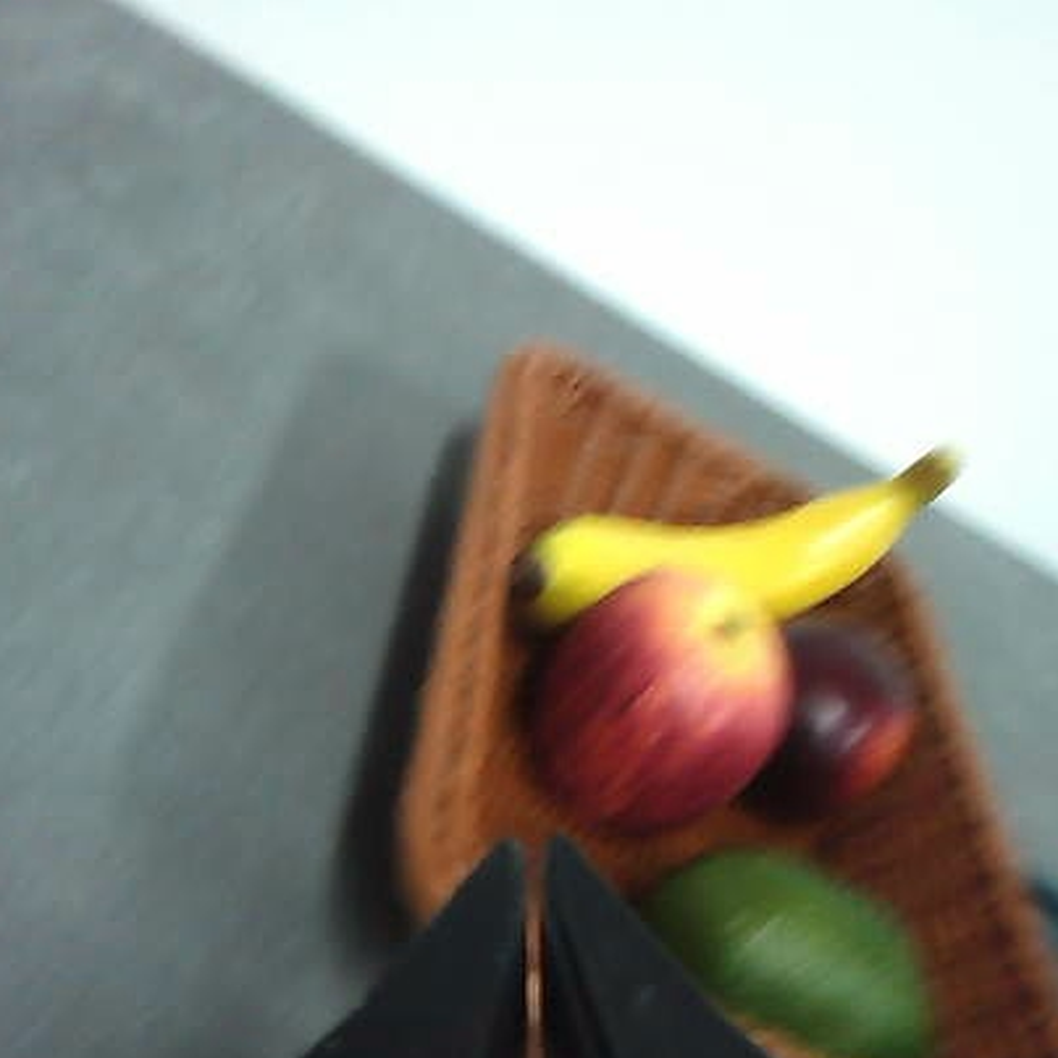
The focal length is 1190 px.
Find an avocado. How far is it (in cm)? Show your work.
Position in the image: (804, 954)
Edges: (665, 878), (933, 1029)
Size in the image = √((933 - 665)² + (1029 - 878)²) = 308 px
Real size ≈ 7.5 cm
Depth = focal length × real size / size in the image = 1190 × 7.5 / 308 = 29.0 cm
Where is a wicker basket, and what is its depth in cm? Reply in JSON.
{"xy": [465, 668], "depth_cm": 29.8}
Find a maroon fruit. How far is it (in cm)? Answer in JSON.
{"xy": [849, 718], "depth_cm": 38.4}
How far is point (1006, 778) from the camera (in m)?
0.552
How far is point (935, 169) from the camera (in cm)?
69.0
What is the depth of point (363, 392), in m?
0.509
